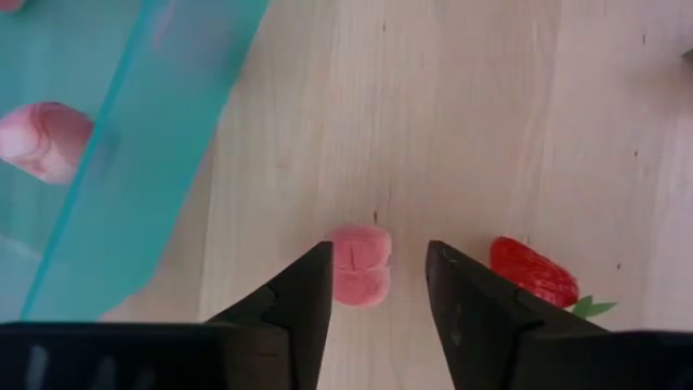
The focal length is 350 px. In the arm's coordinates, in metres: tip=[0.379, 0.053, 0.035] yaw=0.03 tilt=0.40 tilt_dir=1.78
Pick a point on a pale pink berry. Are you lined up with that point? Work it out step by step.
Pale pink berry: at (361, 265)
Spot straight below the gripper: (381, 252)
Offset right in the image ~ -0.007 m
Offset up in the image ~ -0.005 m
Image right, in the arm's axes = (cos(yaw), sin(yaw)) = (cos(0.03), sin(0.03)) = (1.000, 0.030)
Image up, in the arm's axes = (-sin(yaw), cos(yaw)) = (-0.030, 1.000)
Move = offset right * image right + offset up * image up = -0.007 * (1.000, 0.030) + (-0.005) * (-0.030, 1.000) = (-0.007, -0.005) m
Goal = tip + move = (0.379, 0.053) + (-0.007, -0.005) = (0.372, 0.048) m
Distance to move = sqrt((-0.007)**2 + (-0.005)**2) = 0.009 m
Lined up (within 0.02 m)? 0.009 < 0.02, so yes
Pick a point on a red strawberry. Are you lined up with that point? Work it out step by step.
Red strawberry: at (533, 272)
Spot straight below the gripper: (381, 252)
Offset right in the image ~ 0.055 m
Offset up in the image ~ -0.007 m
Image right, in the arm's axes = (cos(yaw), sin(yaw)) = (cos(0.03), sin(0.03)) = (1.000, 0.030)
Image up, in the arm's axes = (-sin(yaw), cos(yaw)) = (-0.030, 1.000)
Move = offset right * image right + offset up * image up = 0.055 * (1.000, 0.030) + (-0.007) * (-0.030, 1.000) = (0.055, -0.005) m
Goal = tip + move = (0.379, 0.053) + (0.055, -0.005) = (0.434, 0.048) m
Distance to move = sqrt(0.055**2 + (-0.005)**2) = 0.055 m
Lined up (within 0.02 m)? 0.055 >= 0.02, so no
